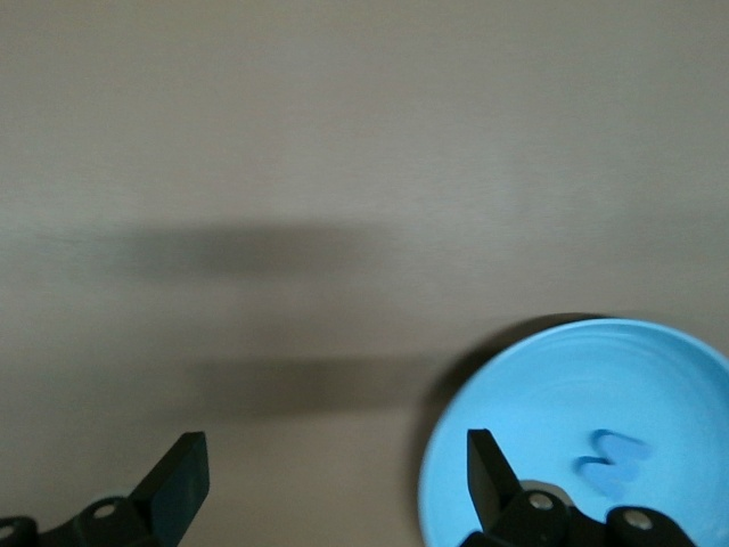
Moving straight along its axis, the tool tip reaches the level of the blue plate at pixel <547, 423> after 8.9 cm.
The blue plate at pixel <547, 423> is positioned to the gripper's right.
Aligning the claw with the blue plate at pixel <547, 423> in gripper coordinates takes 11.8 cm to the right and 3.8 cm down.
